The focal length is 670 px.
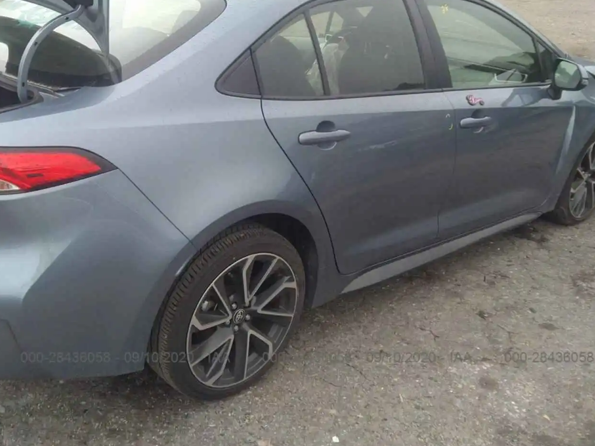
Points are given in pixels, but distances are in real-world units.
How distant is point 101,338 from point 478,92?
86.6 inches

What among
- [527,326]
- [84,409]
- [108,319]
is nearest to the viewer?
[108,319]

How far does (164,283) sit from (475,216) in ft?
6.30

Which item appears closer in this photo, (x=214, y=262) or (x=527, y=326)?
(x=214, y=262)

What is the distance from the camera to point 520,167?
146 inches

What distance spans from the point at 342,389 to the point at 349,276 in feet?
1.61

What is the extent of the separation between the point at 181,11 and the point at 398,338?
1778mm

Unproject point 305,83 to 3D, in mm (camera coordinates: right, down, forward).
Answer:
(31, -561, 2673)

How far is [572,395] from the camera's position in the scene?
2966 mm

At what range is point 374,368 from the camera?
3.00m

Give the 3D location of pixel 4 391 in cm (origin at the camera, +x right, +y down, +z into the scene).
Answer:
(-116, 67, 262)

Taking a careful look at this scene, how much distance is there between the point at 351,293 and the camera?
11.7 ft

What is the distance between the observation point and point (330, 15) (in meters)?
2.83

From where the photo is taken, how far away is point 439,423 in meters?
2.72

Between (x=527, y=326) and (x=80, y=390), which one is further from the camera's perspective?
(x=527, y=326)

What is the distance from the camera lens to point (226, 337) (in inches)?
102

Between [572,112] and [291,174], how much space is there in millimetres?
2221

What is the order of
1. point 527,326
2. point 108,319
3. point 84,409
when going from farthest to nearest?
1. point 527,326
2. point 84,409
3. point 108,319

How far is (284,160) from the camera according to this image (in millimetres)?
2512

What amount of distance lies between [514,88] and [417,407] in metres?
1.79

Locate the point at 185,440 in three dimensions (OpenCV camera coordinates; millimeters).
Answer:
(-412, 799, 2493)

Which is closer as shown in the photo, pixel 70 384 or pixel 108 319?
pixel 108 319

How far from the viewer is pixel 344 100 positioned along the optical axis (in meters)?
2.78
